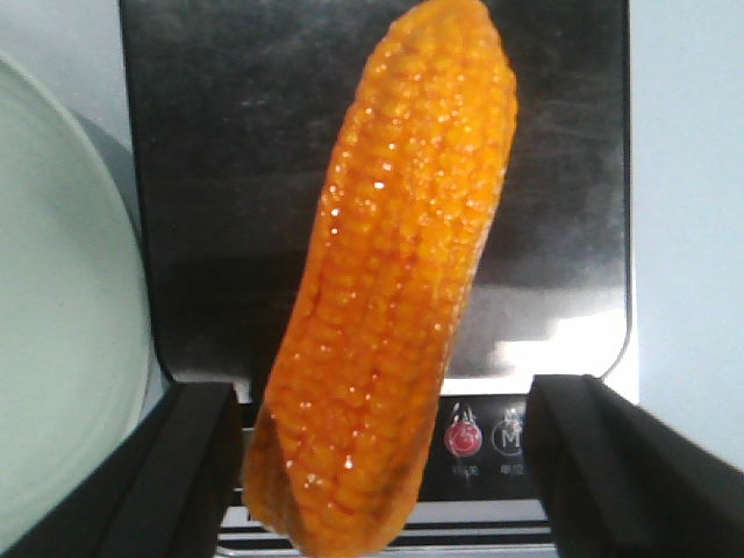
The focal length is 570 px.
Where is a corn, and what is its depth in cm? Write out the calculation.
Pixel: (412, 191)
Edge pixels: (308, 254), (466, 298)
Size in pixels = √((466 − 308)² + (298 − 254)²) = 164 px
Real size ≈ 3.7 cm
Distance from the camera = focal length × real size / size in pixels = 570 × 3.7 / 164 = 12.9 cm
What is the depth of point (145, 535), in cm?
7.2
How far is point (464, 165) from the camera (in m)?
0.123
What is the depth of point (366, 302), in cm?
12.5
